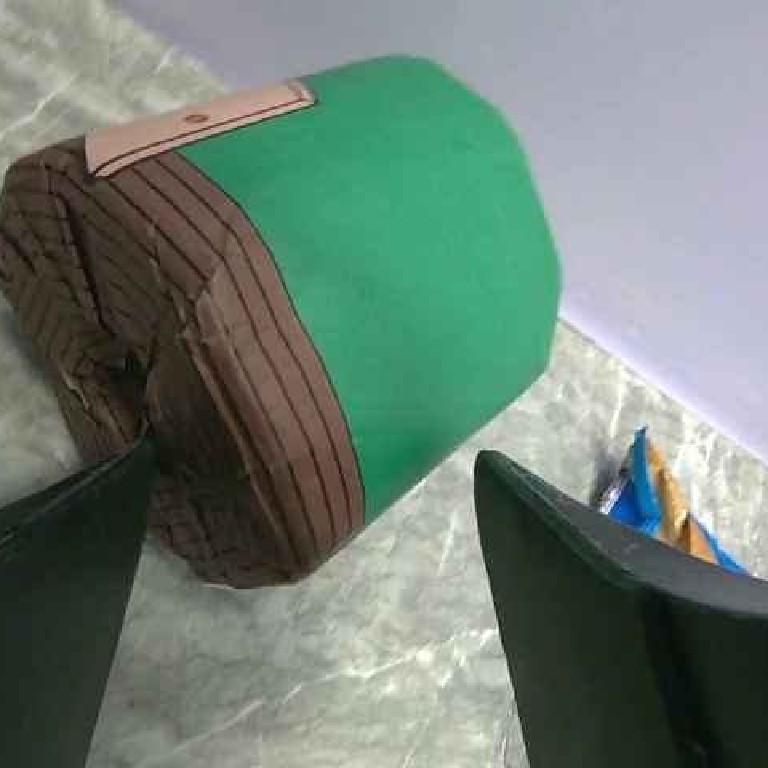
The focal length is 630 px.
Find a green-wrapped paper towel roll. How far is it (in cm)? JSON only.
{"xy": [292, 280], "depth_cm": 11.5}
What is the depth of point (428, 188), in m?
0.134
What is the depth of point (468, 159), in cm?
14.1
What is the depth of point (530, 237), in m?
0.148
